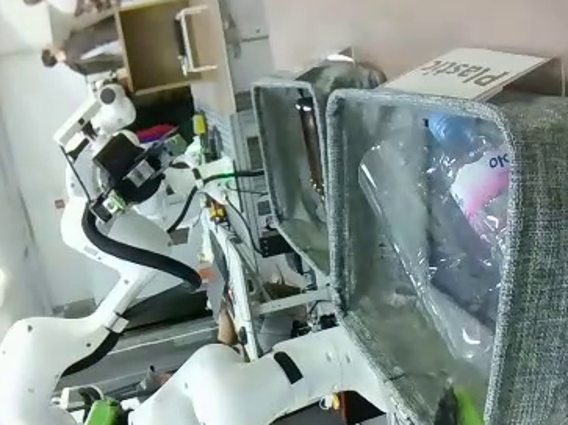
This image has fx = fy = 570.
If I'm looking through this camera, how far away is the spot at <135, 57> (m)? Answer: 2.459 m.
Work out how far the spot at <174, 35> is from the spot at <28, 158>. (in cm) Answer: 290.5 cm.
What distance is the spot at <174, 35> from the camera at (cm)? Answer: 241.2 cm.
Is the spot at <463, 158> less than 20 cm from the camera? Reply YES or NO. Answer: NO.
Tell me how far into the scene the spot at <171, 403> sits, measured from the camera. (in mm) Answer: 852 mm.
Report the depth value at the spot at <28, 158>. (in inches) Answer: 184.5 in.
